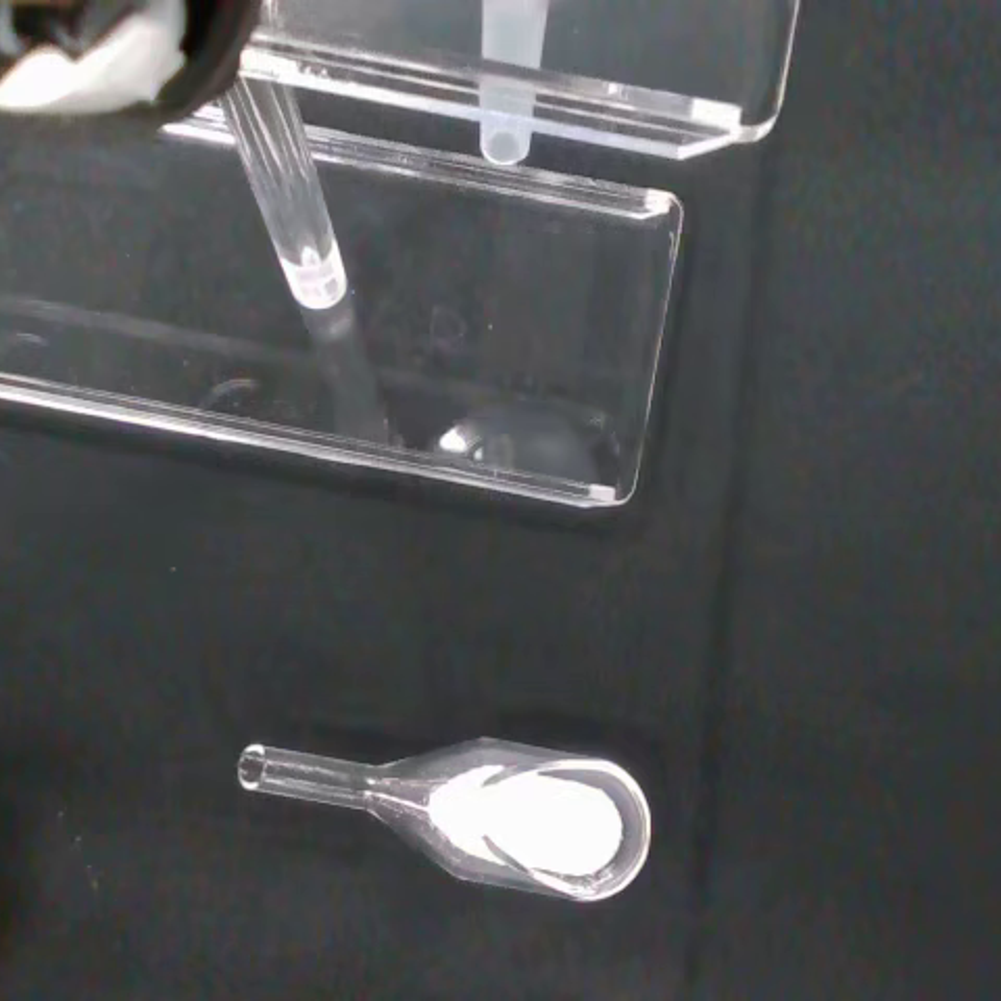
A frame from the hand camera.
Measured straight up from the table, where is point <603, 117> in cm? ~18.0 cm.
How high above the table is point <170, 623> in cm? ~0.0 cm.
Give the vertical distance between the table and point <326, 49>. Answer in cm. ~18.0 cm.
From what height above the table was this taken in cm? ~34.5 cm.
